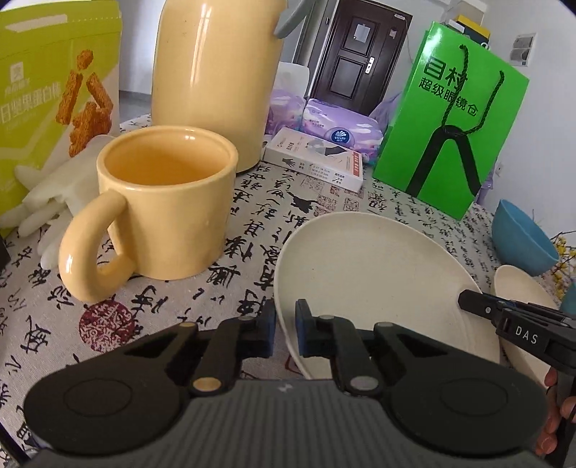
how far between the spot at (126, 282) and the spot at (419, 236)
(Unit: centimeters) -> They're about 24.9 centimeters apart.
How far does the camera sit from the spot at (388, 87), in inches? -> Roughly 146.1 inches.
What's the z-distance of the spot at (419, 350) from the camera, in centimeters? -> It's roughly 7.6 centimeters from the lens.
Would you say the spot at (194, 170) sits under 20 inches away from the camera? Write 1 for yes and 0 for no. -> 1
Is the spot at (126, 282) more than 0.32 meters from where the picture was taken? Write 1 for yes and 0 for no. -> 0
